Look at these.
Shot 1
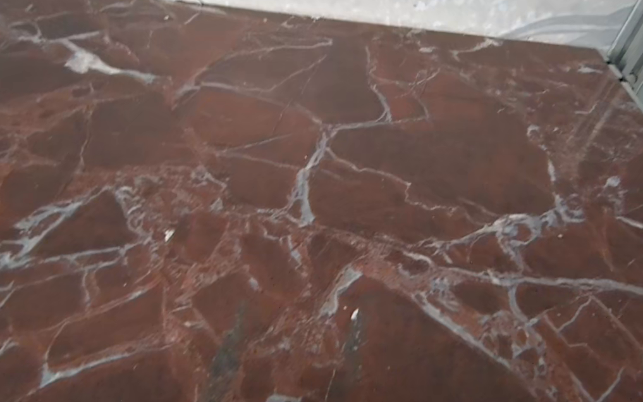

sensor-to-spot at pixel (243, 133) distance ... 280 mm
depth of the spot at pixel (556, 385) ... 187 mm
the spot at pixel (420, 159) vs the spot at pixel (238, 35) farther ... The spot at pixel (238, 35)
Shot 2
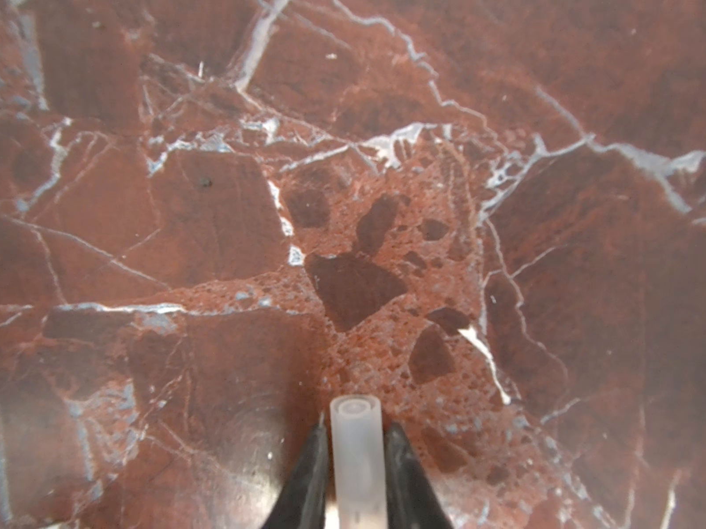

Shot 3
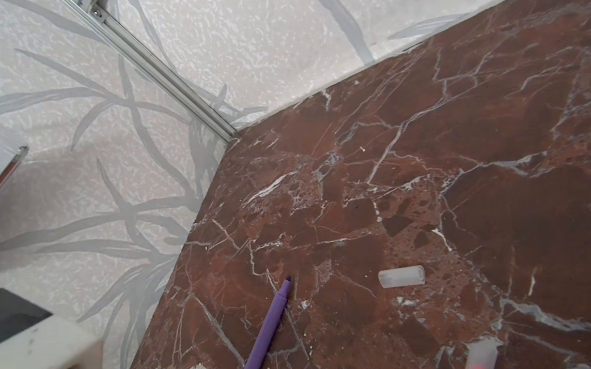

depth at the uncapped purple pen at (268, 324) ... 372 mm
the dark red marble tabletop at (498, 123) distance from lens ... 347 mm
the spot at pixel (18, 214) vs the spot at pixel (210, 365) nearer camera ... The spot at pixel (210, 365)
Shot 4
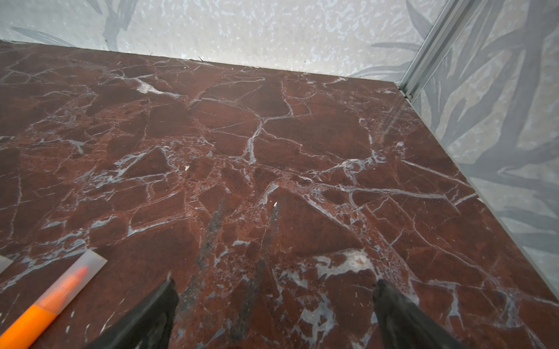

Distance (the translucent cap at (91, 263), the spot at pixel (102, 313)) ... 33 mm
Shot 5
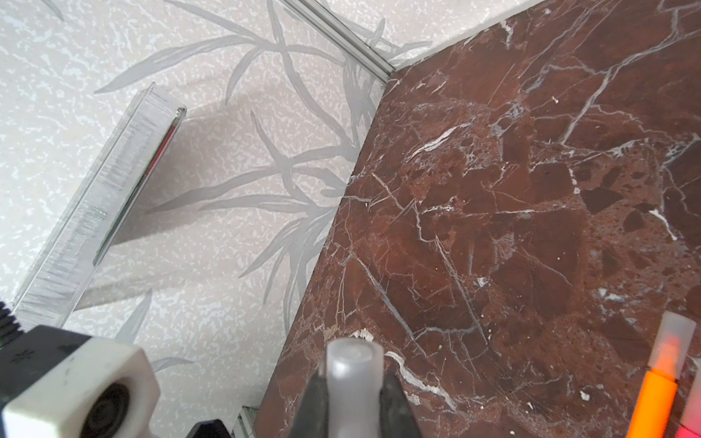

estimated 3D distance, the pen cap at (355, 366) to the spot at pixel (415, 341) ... 340 mm
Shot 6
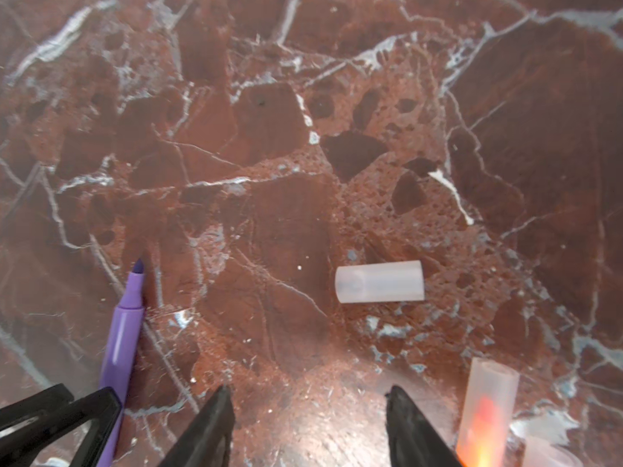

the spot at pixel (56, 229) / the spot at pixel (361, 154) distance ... 224 mm
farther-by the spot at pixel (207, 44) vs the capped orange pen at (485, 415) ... 63 mm
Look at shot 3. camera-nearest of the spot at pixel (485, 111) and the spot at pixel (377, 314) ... The spot at pixel (377, 314)
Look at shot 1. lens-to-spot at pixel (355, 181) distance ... 261 mm
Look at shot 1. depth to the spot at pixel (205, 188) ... 248 mm
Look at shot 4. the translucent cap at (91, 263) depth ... 139 mm
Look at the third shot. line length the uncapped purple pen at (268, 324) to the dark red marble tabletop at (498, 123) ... 302 mm
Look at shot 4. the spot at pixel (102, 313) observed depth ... 132 mm
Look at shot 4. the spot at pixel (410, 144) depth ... 279 mm
